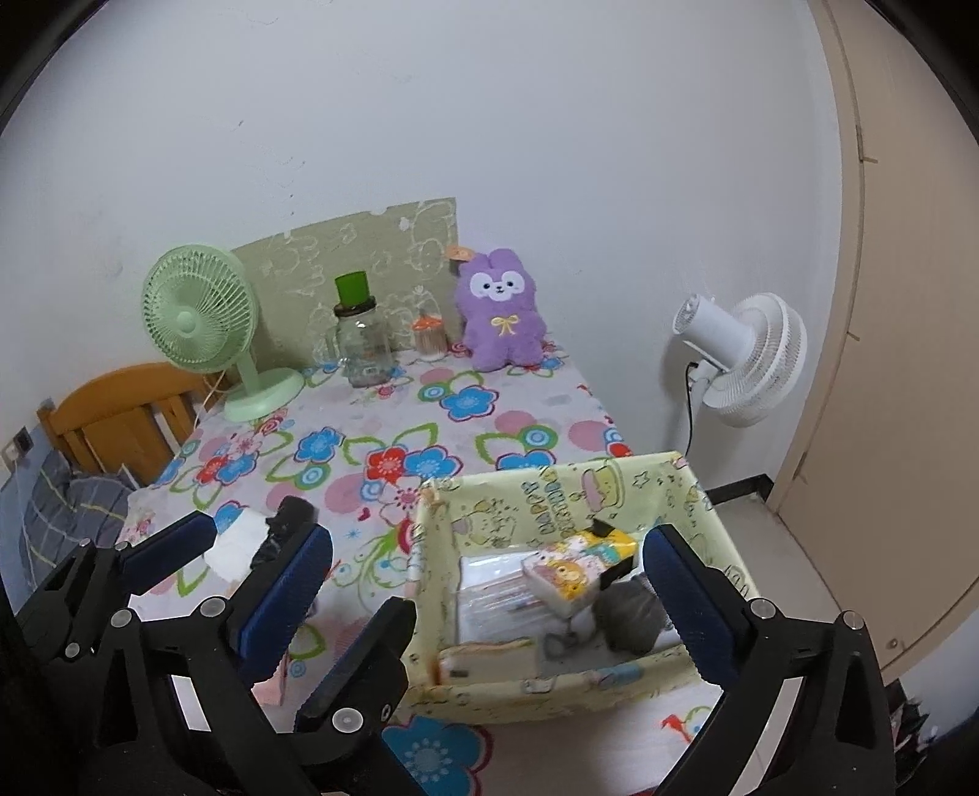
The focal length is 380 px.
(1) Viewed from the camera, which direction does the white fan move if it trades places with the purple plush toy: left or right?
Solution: Left
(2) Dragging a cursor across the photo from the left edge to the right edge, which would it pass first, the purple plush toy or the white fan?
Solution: The purple plush toy
